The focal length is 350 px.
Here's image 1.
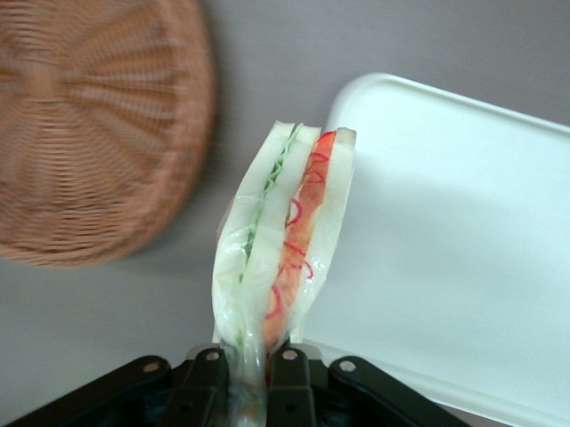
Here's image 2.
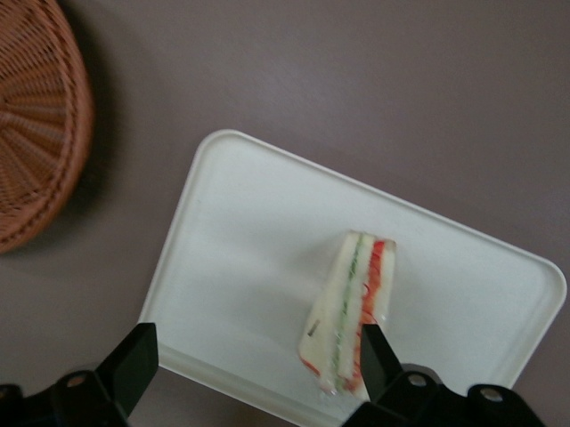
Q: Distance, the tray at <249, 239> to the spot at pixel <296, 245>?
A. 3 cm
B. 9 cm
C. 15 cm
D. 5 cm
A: D.
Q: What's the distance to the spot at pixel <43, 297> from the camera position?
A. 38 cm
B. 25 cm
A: A.
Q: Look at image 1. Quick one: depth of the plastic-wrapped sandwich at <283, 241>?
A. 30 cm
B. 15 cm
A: B.
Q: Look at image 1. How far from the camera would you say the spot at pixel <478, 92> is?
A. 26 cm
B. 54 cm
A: A.
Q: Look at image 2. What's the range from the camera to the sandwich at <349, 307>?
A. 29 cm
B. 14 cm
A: A.
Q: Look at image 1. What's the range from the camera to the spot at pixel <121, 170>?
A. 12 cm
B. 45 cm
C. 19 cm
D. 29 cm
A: D.
